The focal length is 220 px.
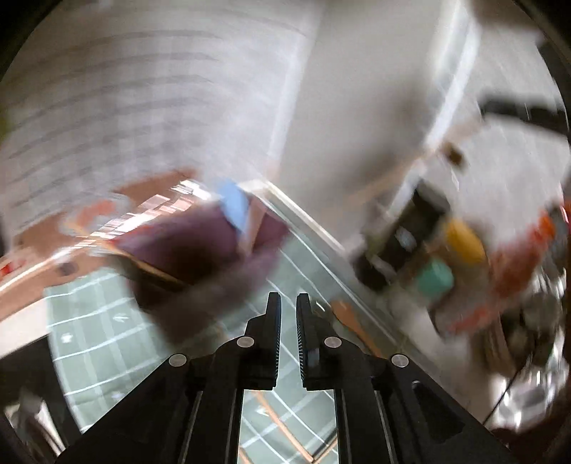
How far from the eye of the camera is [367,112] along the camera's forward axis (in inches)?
8.98

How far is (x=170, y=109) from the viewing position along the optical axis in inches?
7.95

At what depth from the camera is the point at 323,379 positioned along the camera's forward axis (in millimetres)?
63

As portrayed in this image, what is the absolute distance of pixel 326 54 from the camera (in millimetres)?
224

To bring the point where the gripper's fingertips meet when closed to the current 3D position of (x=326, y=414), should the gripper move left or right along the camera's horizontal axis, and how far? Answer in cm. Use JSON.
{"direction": "right", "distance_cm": 4.9}

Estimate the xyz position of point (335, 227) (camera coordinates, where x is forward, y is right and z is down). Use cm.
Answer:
(33.7, 7.6, -2.1)

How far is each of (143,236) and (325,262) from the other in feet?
0.866

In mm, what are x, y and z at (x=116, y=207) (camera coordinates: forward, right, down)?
(232, -233, -46)

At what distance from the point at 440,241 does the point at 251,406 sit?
365 millimetres

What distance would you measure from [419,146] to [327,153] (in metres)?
0.150

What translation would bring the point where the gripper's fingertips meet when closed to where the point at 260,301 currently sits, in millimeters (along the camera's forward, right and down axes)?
(167, -36, 48)

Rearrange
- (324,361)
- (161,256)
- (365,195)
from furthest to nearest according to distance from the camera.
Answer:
1. (365,195)
2. (161,256)
3. (324,361)

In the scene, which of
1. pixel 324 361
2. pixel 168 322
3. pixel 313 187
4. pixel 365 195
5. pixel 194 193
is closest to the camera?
pixel 324 361

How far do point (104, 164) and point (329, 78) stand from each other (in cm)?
31.6

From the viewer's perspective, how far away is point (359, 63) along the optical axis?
0.200 metres

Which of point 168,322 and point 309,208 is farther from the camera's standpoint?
point 309,208

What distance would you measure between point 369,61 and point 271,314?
0.964 ft

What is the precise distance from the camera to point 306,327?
0.090 metres

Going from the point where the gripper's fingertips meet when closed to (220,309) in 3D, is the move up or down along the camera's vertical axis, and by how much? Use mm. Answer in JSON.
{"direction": "down", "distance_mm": 46}

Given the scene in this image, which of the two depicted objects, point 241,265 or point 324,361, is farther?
point 241,265

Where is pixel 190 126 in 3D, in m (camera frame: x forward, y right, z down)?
(0.238, -0.125, -0.149)

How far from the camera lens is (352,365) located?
0.062m

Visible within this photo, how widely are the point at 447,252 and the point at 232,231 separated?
33.0cm

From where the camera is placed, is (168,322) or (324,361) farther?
(168,322)

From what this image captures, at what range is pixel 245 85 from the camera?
242 mm

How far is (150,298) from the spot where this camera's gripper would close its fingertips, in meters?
0.130

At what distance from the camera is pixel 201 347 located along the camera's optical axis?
23.0cm
